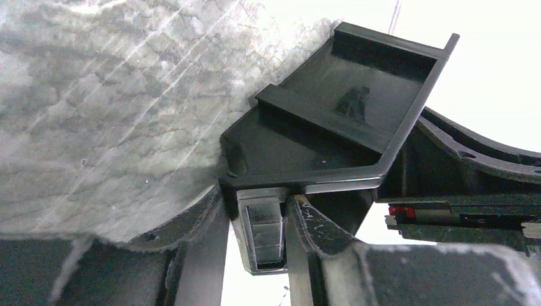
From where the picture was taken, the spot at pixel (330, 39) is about 20 cm away.
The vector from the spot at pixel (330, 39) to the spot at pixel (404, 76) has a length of 6 cm.
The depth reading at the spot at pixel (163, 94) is 10 cm.
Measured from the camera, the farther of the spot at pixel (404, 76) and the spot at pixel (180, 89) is the spot at pixel (404, 76).
